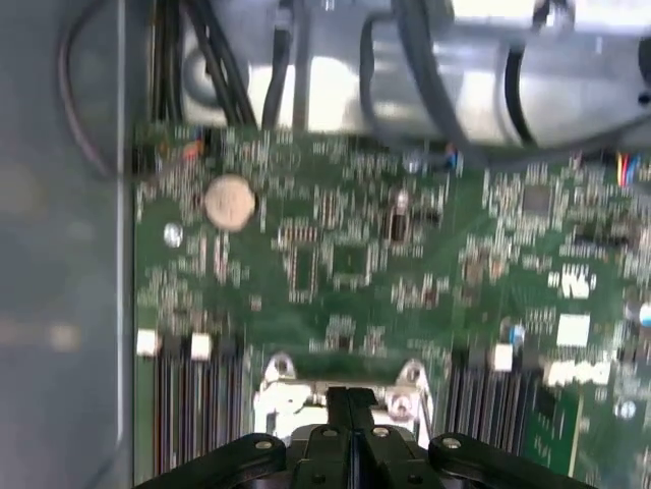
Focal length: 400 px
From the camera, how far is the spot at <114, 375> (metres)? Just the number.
0.162
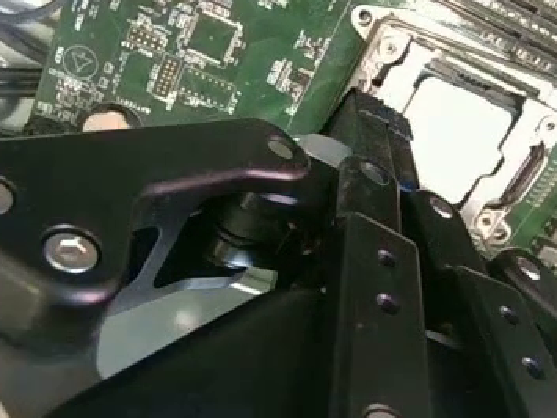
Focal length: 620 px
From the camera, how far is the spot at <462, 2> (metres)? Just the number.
0.210
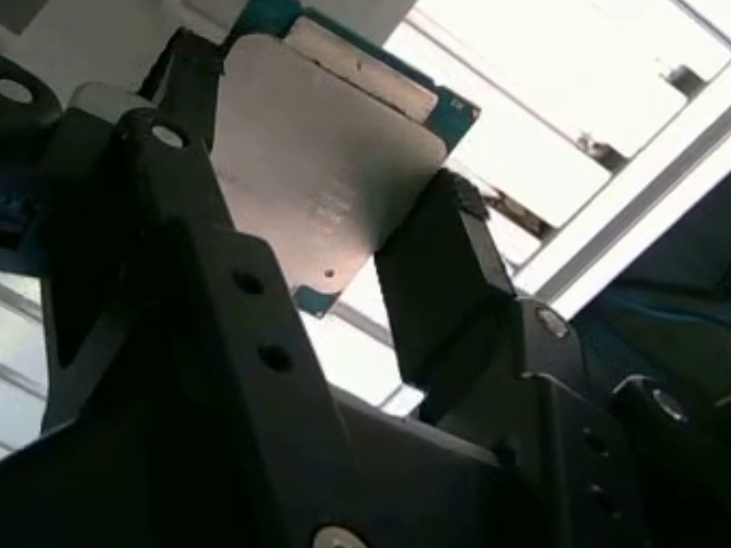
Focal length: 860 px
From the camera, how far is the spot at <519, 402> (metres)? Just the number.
0.107
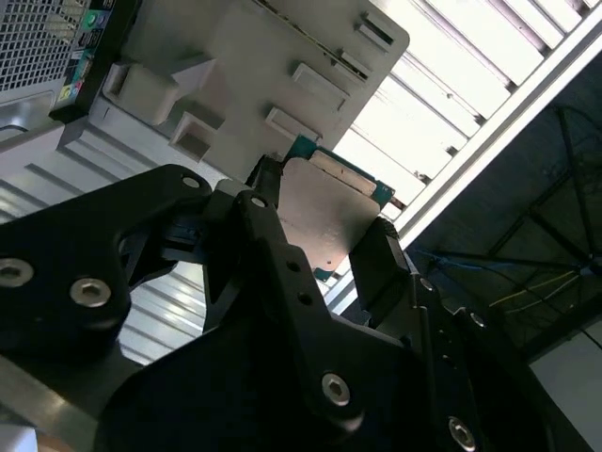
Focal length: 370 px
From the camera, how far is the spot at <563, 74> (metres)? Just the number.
0.351
